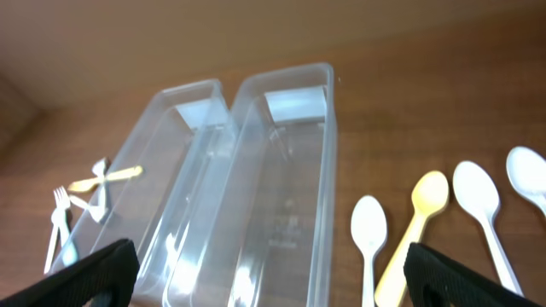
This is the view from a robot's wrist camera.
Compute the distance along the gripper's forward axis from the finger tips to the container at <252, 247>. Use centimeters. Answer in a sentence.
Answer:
Projected onto the approach axis, the distance from the fingertips to the container at <252, 247> comes to 18.9 centimeters.
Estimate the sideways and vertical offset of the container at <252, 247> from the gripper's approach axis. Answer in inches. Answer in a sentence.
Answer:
The sideways and vertical offset from the gripper's axis to the container at <252, 247> is 0.9 inches to the left and 7.0 inches down.
